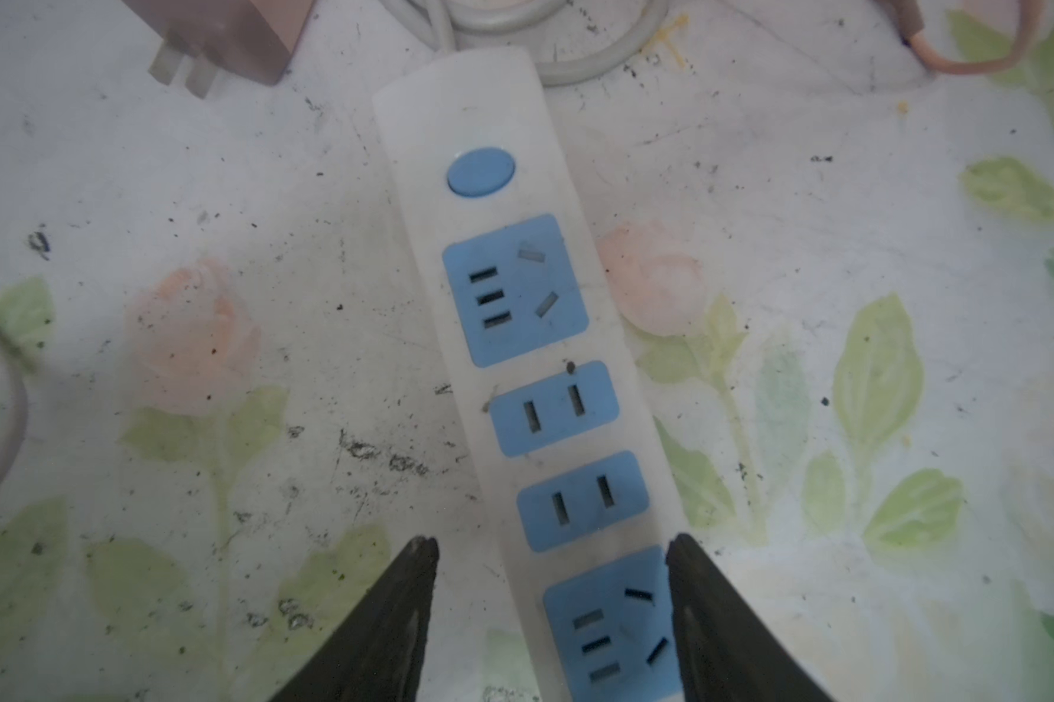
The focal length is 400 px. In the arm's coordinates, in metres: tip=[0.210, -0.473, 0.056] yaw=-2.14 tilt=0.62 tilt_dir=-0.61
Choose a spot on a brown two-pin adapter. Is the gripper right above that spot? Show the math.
Brown two-pin adapter: at (238, 31)
Spot straight below the gripper: (548, 548)
Gap right in the picture ≈ -0.099 m
Gap up in the picture ≈ 0.146 m
Picture right, in the arm's axes = (cos(yaw), sin(yaw)) = (cos(-2.14), sin(-2.14)) = (-0.539, -0.842)
Picture up, in the arm's axes = (-sin(yaw), cos(yaw)) = (0.842, -0.539)
Move = gap right × picture right + gap up × picture up = -0.099 × (-0.539, -0.842) + 0.146 × (0.842, -0.539) = (0.176, 0.005) m
Goal = tip + move = (0.210, -0.473) + (0.176, 0.005) = (0.386, -0.468) m
Length of the move = √(0.176² + 0.005²) = 0.176 m
Lined up (within 0.02 m)? 0.176 ≥ 0.02, so no
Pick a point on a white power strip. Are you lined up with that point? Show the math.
White power strip: at (573, 472)
Spot straight below the gripper: (548, 548)
Gap right in the picture ≈ 0.006 m
Gap up in the picture ≈ 0.018 m
Picture right, in the arm's axes = (cos(yaw), sin(yaw)) = (cos(-2.14), sin(-2.14)) = (-0.539, -0.842)
Picture up, in the arm's axes = (-sin(yaw), cos(yaw)) = (0.842, -0.539)
Move = gap right × picture right + gap up × picture up = 0.006 × (-0.539, -0.842) + 0.018 × (0.842, -0.539) = (0.012, -0.015) m
Goal = tip + move = (0.210, -0.473) + (0.012, -0.015) = (0.222, -0.488) m
Length of the move = √(0.012² + (-0.015)²) = 0.019 m
Lined up (within 0.02 m)? 0.019 < 0.02, so yes
